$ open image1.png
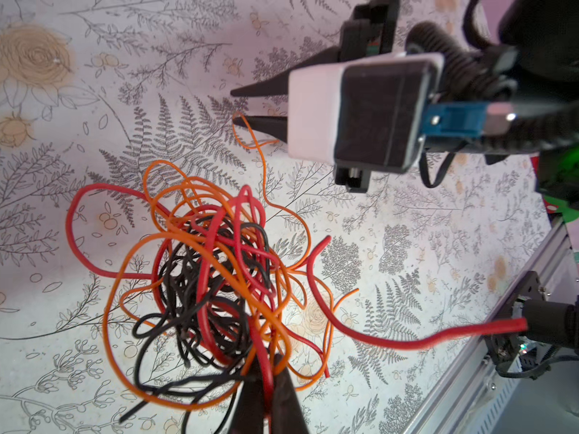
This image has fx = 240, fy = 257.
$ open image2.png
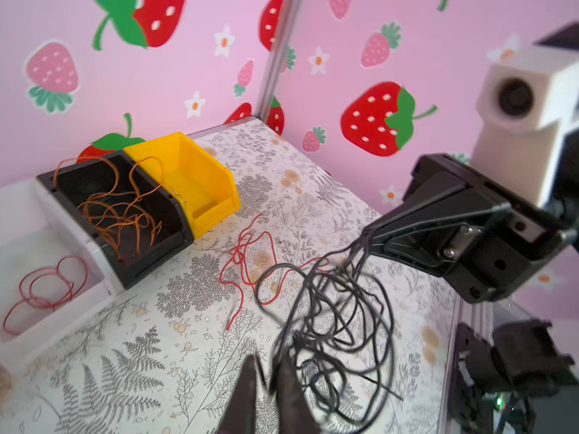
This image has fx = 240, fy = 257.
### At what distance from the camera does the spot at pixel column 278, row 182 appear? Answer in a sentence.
From the viewpoint of this photo, the spot at pixel column 278, row 182 is 61.9 centimeters away.

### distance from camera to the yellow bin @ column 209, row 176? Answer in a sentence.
The depth of the yellow bin @ column 209, row 176 is 47.8 centimeters.

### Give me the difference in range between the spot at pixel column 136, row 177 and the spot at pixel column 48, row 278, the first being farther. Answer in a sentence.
The depth gap between the spot at pixel column 48, row 278 and the farther spot at pixel column 136, row 177 is 8.0 centimeters.

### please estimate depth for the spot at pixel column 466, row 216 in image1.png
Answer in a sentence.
From the look of it, the spot at pixel column 466, row 216 in image1.png is 42.4 centimeters from the camera.

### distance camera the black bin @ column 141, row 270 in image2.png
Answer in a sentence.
The depth of the black bin @ column 141, row 270 in image2.png is 32.2 centimeters.

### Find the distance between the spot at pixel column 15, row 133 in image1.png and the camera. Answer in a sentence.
Relative to the camera, the spot at pixel column 15, row 133 in image1.png sits at a depth of 15.6 centimeters.

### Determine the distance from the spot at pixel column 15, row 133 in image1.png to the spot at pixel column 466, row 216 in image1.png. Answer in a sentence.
The distance of the spot at pixel column 15, row 133 in image1.png from the spot at pixel column 466, row 216 in image1.png is about 55.1 centimeters.

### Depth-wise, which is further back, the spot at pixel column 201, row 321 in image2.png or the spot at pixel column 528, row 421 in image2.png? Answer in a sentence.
Checking the spot at pixel column 201, row 321 in image2.png against the spot at pixel column 528, row 421 in image2.png, the farther from the camera turns out to be the spot at pixel column 528, row 421 in image2.png.

